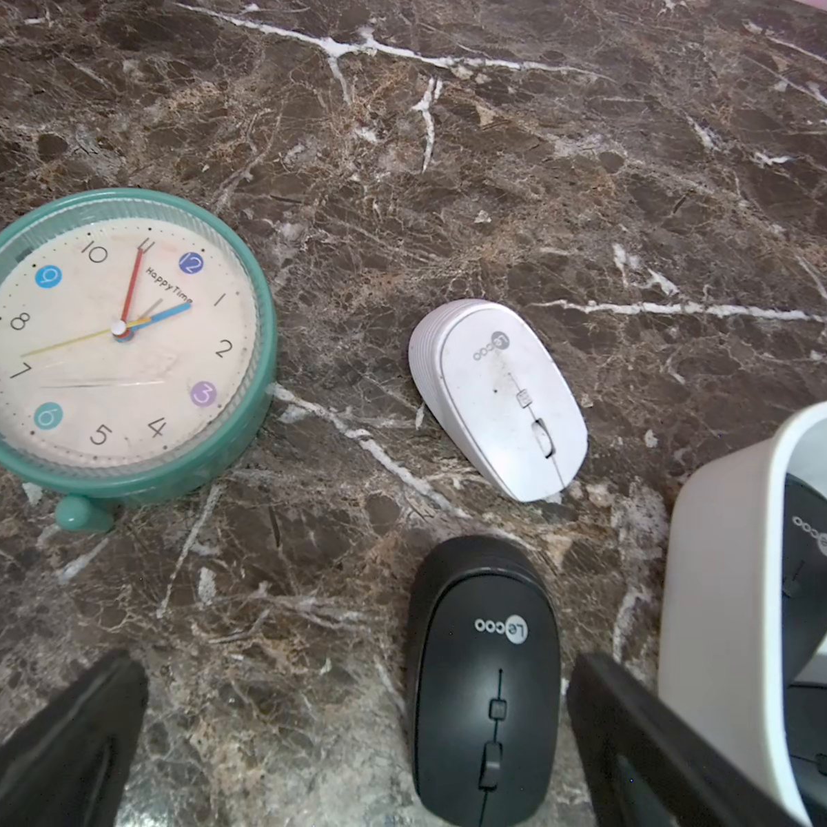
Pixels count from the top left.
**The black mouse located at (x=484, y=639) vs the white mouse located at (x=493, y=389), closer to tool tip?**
black mouse

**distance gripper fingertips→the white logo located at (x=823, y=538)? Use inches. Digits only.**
8.9

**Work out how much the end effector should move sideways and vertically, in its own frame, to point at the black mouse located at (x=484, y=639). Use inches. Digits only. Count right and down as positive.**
(1.9, 2.4)

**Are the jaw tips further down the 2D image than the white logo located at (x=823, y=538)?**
yes

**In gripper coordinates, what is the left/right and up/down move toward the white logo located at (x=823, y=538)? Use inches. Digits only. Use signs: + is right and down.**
(7.9, 1.8)

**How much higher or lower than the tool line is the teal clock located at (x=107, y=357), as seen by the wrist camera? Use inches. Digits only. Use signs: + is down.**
-0.9

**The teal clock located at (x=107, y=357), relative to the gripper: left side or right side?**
left

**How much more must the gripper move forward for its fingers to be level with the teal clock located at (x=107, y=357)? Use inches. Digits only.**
4.5

